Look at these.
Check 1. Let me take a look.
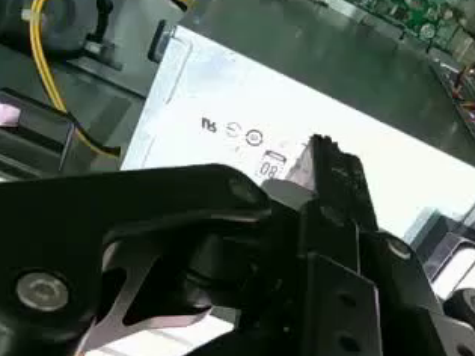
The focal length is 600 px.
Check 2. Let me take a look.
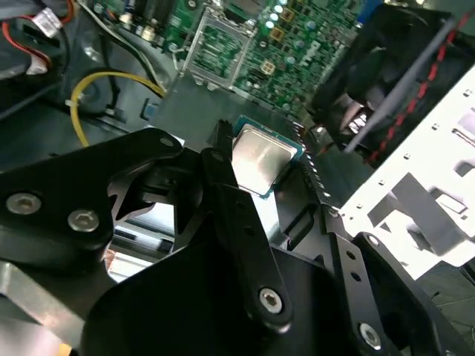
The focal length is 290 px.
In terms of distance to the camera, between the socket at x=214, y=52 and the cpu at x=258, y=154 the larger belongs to the socket.
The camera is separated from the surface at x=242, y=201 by 3.5 in.
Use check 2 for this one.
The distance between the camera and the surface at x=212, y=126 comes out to 8.8 in.
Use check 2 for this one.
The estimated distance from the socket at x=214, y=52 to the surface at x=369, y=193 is 7.8 in.
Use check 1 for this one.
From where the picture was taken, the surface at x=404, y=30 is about 13.5 in away.
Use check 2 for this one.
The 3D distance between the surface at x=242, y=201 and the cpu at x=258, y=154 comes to 2.4 in.
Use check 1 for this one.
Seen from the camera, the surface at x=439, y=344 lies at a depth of 3.5 in.
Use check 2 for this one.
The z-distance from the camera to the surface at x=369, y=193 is 7.6 in.
